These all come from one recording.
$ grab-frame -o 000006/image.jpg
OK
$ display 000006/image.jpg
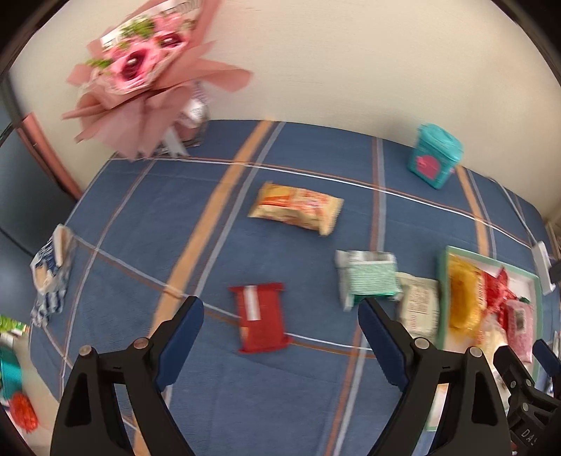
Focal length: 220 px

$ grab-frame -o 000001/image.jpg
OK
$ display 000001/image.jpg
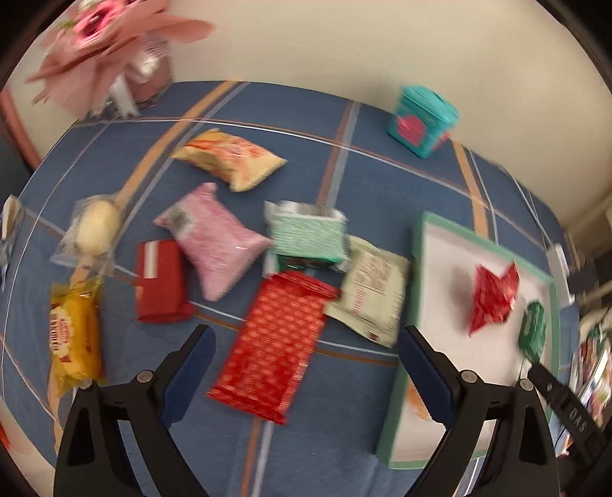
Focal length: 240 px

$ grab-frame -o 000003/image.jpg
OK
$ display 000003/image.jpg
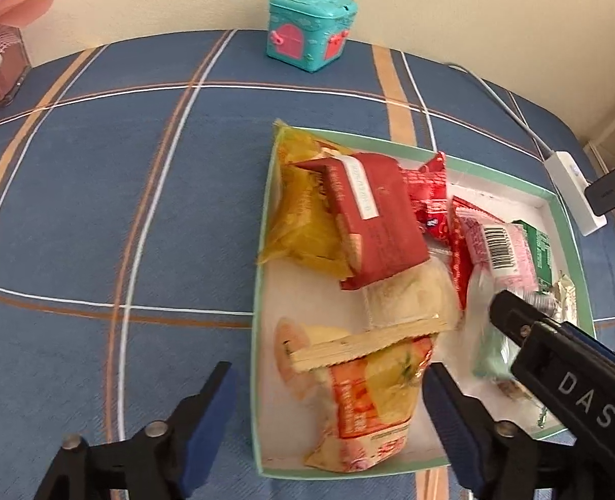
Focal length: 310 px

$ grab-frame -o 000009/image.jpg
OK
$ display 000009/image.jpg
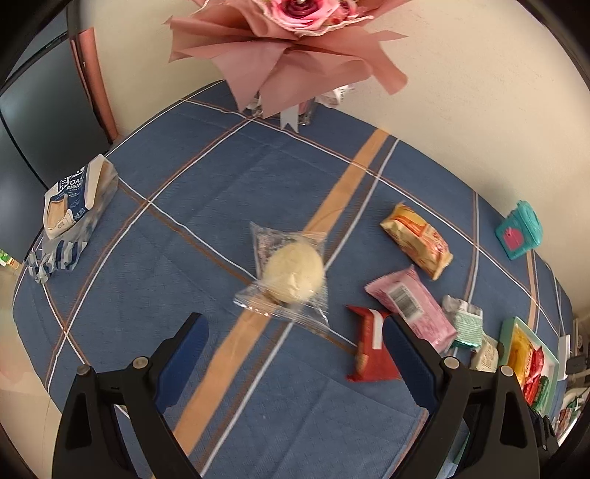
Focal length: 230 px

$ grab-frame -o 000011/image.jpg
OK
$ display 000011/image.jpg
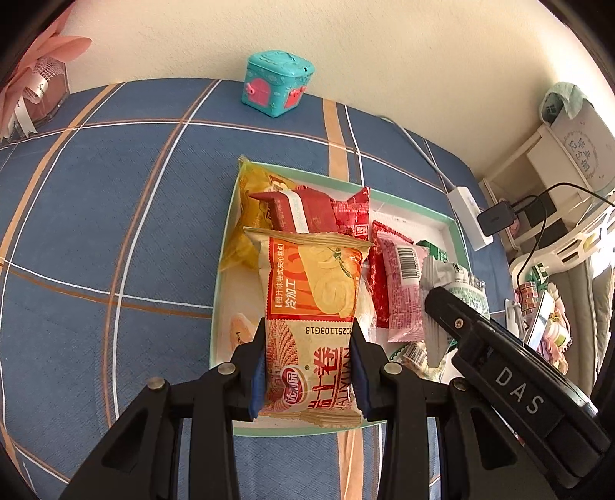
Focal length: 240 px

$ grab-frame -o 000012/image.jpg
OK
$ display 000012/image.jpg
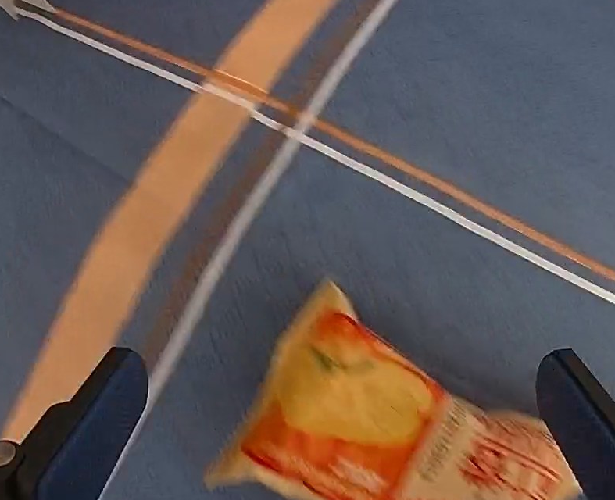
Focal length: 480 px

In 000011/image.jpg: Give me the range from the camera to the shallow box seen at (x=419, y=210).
10.7 inches
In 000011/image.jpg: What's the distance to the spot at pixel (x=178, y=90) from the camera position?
10.2 inches
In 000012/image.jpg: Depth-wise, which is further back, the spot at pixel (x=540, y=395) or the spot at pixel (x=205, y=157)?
the spot at pixel (x=205, y=157)
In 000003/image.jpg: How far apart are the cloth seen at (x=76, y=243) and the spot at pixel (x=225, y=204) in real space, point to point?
4.9 inches
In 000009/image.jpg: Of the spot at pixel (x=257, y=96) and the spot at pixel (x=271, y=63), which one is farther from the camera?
the spot at pixel (x=257, y=96)
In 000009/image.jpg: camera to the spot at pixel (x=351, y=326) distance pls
8.4 inches
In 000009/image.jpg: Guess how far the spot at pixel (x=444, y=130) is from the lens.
11.9 inches
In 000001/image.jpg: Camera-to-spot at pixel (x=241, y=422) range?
5.9 inches
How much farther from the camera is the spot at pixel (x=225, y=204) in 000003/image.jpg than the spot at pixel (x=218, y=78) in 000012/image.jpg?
1.7 inches
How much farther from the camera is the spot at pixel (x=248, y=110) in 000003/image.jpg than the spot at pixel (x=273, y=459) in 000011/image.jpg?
4.7 inches
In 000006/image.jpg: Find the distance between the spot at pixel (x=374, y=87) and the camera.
11.2 inches
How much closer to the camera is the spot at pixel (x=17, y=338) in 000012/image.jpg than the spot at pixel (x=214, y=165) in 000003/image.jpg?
3.0 inches
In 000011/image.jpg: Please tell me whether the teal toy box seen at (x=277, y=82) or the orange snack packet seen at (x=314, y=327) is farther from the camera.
the teal toy box
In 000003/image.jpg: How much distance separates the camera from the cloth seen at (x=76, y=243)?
7.6 inches
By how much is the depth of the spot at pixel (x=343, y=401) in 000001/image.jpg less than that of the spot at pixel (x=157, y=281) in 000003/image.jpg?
1.0 inches
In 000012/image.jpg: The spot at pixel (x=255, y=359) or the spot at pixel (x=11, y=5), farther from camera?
the spot at pixel (x=11, y=5)
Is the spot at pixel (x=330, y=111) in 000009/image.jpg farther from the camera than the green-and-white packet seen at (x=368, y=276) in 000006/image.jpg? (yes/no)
yes
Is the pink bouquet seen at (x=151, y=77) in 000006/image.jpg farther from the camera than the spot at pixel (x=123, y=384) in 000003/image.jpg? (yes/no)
yes
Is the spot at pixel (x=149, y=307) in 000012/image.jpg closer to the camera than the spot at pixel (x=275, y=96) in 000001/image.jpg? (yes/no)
yes
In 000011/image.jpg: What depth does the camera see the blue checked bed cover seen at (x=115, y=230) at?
6.6 inches
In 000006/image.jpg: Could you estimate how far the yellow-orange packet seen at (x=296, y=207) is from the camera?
9.6 inches
